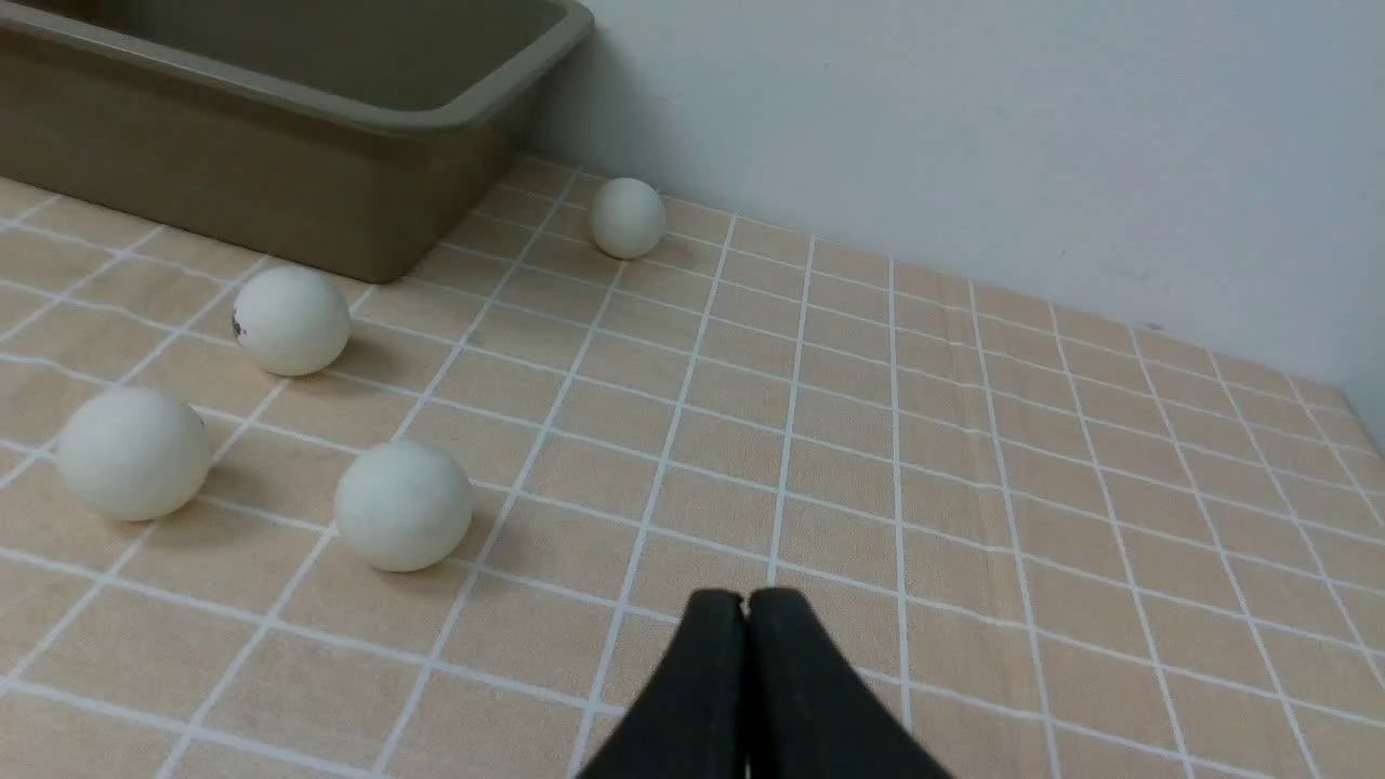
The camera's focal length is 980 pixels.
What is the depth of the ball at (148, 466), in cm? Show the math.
Physical size ≈ 3.9 cm
Edge pixels: (85, 404), (184, 502)
Apparent size = √((184 − 85)² + (502 − 404)²) = 139 px
Distance from the camera = focal length × physical size ÷ apparent size = 980 × 3.9 ÷ 139 = 27.5 cm
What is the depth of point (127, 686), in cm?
25.8
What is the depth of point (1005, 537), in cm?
39.4
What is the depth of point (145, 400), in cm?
29.3
